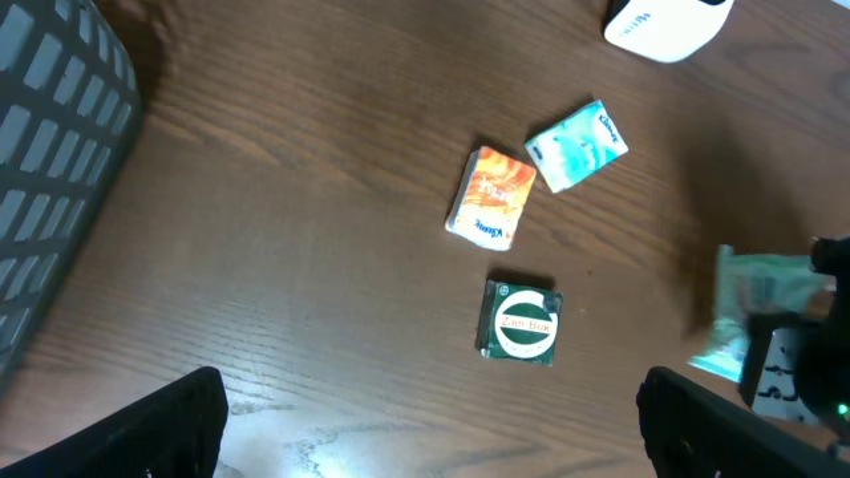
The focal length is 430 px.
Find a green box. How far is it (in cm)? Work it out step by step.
Location: (521, 310)
Edges: (480, 317), (557, 330)
Apparent size = √((557 - 480)² + (330 - 317)²) = 78 px
Physical size ≈ 6.6 cm
Distance = focal length · physical size / apparent size = 430 · 6.6 / 78 = 36.4 cm
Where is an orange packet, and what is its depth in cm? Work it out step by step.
Location: (497, 183)
Edges: (475, 242), (507, 156)
Apparent size = √((507 - 475)² + (242 - 156)²) = 92 px
Physical size ≈ 7.5 cm
Distance = focal length · physical size / apparent size = 430 · 7.5 / 92 = 35.1 cm
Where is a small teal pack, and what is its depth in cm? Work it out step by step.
Location: (579, 145)
Edges: (539, 170), (614, 124)
Apparent size = √((614 - 539)² + (170 - 124)²) = 88 px
Physical size ≈ 7.7 cm
Distance = focal length · physical size / apparent size = 430 · 7.7 / 88 = 37.6 cm
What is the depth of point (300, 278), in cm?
34.3
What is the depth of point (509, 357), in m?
0.356
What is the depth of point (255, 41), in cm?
34.0
